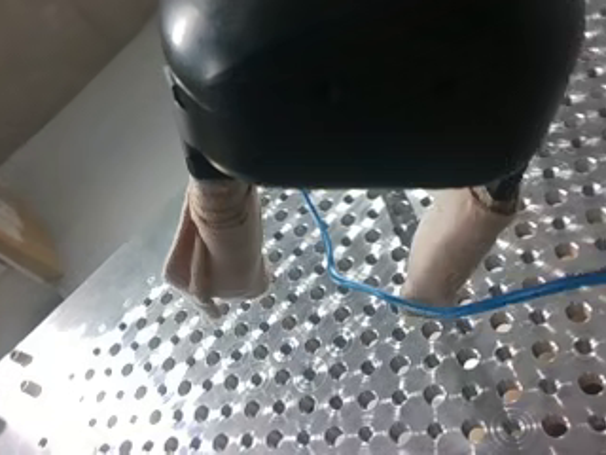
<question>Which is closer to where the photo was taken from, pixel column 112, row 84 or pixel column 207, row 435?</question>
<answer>Pixel column 207, row 435, by the look of it.</answer>
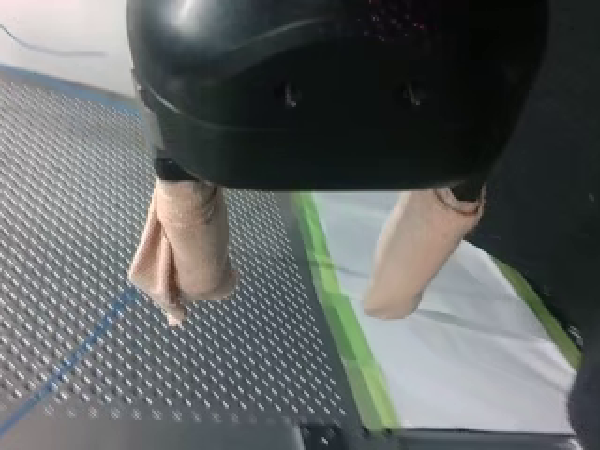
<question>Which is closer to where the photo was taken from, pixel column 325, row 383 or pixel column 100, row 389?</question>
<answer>Pixel column 100, row 389, by the look of it.</answer>
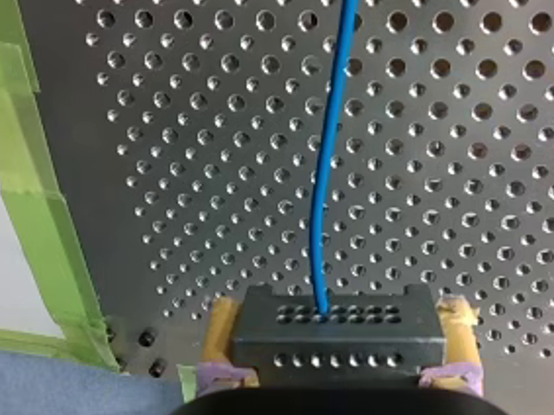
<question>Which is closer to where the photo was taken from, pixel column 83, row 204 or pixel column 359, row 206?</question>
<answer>Pixel column 359, row 206, by the look of it.</answer>
